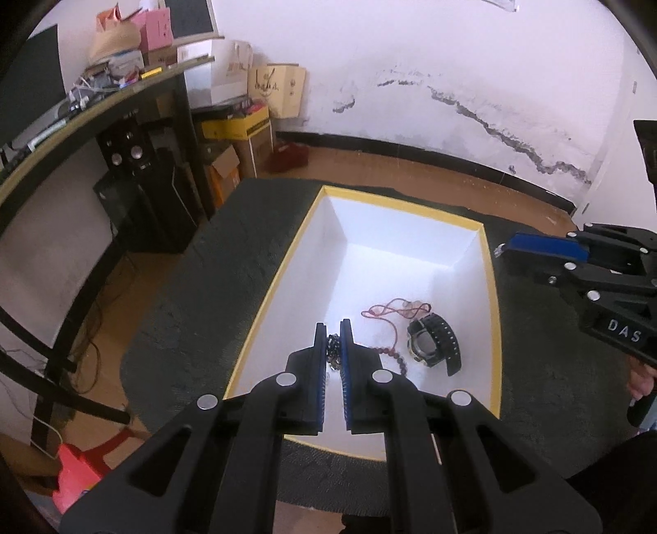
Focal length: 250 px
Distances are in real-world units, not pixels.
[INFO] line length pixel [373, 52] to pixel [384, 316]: 57.4 inches
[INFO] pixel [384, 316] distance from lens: 13.4 inches
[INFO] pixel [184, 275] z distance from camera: 14.5 inches
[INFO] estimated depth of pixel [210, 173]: 37.2 inches
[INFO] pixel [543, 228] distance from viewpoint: 47.4 inches
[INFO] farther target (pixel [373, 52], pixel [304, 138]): pixel [304, 138]
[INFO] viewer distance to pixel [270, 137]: 50.7 inches
